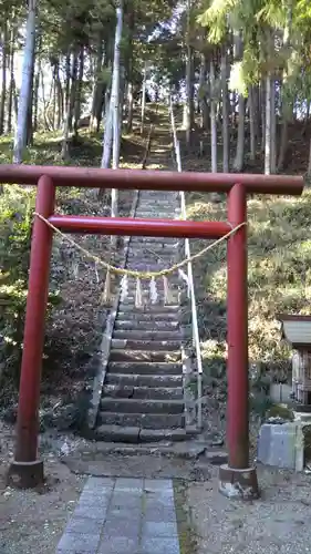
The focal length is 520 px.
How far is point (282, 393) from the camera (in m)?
7.035
